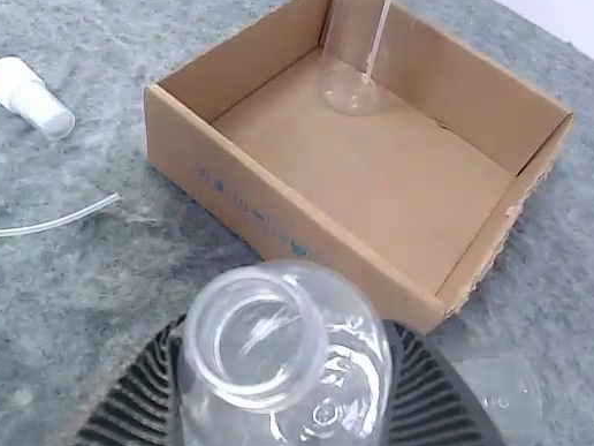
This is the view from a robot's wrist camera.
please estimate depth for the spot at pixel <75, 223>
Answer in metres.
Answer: 0.260m.
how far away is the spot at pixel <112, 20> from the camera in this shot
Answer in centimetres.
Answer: 35.7cm.
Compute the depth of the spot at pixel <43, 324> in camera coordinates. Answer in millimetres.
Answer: 229mm.
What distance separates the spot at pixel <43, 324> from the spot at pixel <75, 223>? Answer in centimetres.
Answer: 5.4cm.
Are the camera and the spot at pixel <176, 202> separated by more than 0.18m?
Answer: Yes.
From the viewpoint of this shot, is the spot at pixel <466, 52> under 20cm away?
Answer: No.
